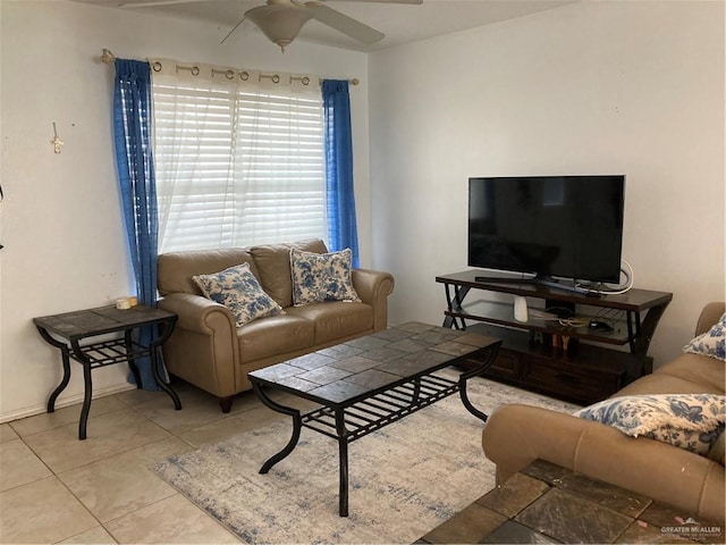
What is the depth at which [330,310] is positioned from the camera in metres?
3.92

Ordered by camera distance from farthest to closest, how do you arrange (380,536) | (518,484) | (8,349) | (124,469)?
(8,349) → (124,469) → (380,536) → (518,484)

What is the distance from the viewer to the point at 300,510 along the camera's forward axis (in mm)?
2404

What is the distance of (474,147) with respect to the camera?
14.2ft

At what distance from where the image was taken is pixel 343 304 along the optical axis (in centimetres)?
407

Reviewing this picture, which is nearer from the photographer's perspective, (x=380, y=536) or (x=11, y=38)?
(x=380, y=536)

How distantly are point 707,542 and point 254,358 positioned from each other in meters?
2.59

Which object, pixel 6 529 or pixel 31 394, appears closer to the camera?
pixel 6 529

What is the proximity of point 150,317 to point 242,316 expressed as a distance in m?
0.55

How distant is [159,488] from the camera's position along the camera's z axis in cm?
260

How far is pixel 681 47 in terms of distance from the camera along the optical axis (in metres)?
3.24

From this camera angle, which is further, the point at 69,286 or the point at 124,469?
the point at 69,286

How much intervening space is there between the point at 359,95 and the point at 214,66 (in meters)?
1.40

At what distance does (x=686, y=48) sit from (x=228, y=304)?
10.1 ft

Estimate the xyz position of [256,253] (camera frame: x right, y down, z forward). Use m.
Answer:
(-0.77, -0.14, 4.19)

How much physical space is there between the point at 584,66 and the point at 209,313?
278cm

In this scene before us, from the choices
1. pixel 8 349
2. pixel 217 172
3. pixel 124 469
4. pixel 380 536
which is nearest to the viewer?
pixel 380 536

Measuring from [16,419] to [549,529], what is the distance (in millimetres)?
3188

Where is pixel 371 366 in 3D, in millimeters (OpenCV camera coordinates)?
(39, 432, 2650)

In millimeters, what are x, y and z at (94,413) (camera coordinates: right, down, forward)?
(-1617, 851, 3459)

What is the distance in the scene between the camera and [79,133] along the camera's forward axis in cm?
349

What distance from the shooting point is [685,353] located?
294cm

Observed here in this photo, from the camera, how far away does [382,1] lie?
253cm
